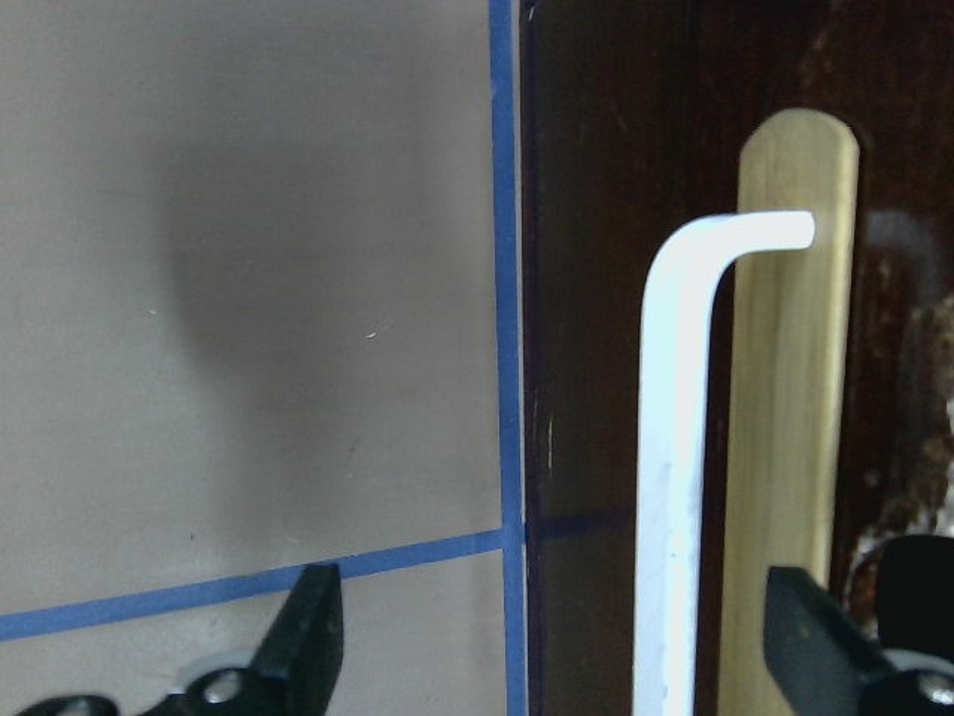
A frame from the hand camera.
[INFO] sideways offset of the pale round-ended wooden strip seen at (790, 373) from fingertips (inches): right: 2.0
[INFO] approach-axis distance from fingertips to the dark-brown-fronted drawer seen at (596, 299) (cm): 8.9
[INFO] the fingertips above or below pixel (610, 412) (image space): below
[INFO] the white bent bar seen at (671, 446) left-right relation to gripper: right
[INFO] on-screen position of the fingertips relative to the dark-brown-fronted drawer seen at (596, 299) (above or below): below
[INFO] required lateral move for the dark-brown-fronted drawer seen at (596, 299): right
